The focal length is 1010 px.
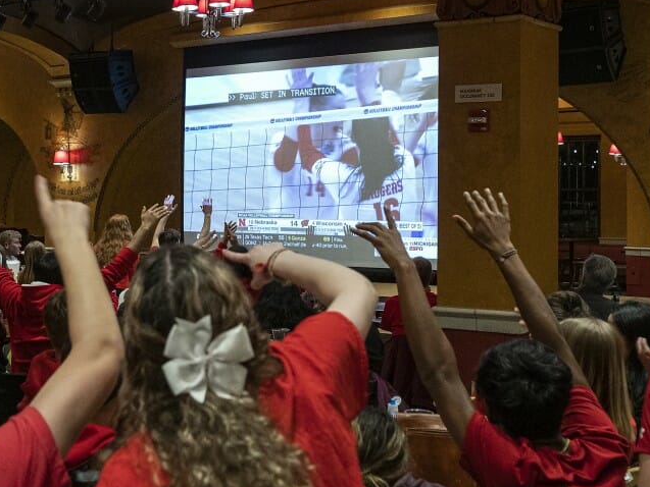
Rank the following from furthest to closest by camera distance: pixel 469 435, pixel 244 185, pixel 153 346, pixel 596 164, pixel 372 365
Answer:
1. pixel 596 164
2. pixel 244 185
3. pixel 372 365
4. pixel 469 435
5. pixel 153 346

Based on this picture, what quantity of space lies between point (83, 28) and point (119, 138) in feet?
4.76

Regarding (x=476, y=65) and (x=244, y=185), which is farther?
(x=244, y=185)

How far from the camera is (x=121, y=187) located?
13697mm

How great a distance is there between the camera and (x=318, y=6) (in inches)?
444

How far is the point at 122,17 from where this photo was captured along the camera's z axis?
12713 mm

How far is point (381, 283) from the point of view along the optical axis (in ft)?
33.6

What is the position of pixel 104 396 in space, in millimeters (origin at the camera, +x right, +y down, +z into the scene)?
(-305, 213, 1384)

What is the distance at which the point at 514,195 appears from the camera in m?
6.59

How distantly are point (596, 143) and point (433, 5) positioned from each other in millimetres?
8689

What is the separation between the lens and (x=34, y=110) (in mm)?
13759

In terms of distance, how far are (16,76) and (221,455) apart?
539 inches

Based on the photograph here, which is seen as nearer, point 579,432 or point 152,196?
point 579,432

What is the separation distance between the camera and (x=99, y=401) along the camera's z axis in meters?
1.39

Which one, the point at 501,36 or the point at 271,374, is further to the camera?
the point at 501,36

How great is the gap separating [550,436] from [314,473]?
104 centimetres

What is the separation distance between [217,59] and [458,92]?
5066 millimetres

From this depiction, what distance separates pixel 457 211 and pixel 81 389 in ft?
18.5

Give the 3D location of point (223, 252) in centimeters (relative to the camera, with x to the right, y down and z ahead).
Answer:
(-20, 2, 199)

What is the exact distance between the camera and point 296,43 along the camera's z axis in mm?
10533

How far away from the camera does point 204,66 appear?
11261 mm

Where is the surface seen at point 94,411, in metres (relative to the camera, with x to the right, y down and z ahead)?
(-0.32, 0.24, 1.40)

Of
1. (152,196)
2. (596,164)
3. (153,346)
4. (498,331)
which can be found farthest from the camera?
(596,164)
